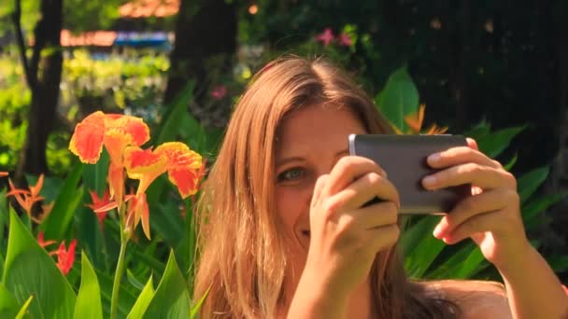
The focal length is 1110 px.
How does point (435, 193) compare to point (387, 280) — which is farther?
point (387, 280)

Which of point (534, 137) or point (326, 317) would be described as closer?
point (326, 317)

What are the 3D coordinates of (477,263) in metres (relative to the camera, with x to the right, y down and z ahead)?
(0.50, 0.27, 2.84)

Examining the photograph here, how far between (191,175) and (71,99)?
7.52 metres

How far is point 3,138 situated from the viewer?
6.95 meters

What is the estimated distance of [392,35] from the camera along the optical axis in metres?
5.59

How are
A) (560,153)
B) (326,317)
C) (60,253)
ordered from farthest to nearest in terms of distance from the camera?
(560,153)
(60,253)
(326,317)

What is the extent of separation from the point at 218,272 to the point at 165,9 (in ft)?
21.4

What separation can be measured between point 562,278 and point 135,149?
10.4ft

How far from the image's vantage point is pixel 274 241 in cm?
177

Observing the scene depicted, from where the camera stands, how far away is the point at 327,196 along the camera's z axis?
133cm

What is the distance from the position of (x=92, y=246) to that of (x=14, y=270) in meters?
1.24

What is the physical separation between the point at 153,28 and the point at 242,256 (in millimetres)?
10438

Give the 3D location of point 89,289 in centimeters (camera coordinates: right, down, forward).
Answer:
(-34, 23, 194)

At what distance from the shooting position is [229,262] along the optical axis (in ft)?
6.32

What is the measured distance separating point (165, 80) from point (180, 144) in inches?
227

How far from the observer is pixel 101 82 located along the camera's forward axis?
7.84m

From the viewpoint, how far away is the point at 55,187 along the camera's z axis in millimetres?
3998

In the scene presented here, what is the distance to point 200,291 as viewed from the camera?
2037 millimetres

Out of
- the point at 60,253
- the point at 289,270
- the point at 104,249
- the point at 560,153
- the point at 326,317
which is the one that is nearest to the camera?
the point at 326,317

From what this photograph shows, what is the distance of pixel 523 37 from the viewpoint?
17.9 ft

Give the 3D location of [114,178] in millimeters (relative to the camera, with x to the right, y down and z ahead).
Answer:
(-262, 30, 1707)

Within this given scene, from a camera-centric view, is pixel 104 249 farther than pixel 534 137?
No
